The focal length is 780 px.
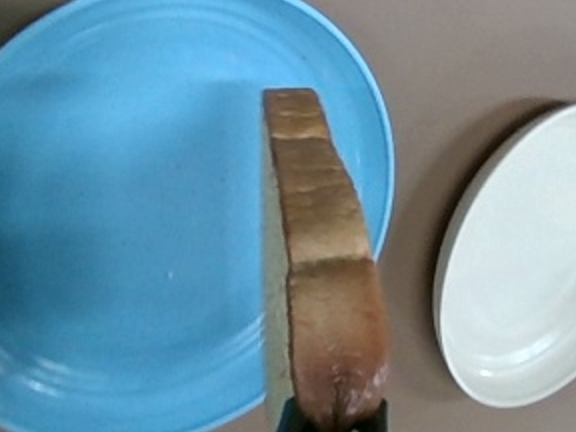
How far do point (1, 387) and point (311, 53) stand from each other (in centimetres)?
18.0

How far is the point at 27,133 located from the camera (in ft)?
0.970

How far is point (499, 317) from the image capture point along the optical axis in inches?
19.33

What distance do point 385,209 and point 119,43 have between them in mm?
149

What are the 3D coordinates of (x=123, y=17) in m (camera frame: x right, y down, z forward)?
(-0.061, -0.075, 0.295)

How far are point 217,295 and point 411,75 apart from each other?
145 mm

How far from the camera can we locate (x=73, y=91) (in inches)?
11.74

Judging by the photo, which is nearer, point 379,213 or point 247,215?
point 247,215

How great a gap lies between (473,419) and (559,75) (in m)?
0.239

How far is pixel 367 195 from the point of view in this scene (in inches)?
14.78

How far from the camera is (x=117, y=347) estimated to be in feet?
1.127

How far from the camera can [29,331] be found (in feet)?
1.057

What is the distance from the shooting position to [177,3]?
0.302 metres

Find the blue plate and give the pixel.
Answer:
(59,243)

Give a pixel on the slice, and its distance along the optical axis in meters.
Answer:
[323,283], 0.156 meters

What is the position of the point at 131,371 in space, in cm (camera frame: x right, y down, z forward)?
(-6.6, 6.5, 34.7)

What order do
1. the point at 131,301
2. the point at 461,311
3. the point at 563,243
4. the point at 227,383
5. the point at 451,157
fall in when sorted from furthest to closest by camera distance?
the point at 563,243, the point at 461,311, the point at 451,157, the point at 227,383, the point at 131,301

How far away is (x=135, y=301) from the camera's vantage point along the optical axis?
34.3 cm

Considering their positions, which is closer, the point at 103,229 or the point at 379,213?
the point at 103,229
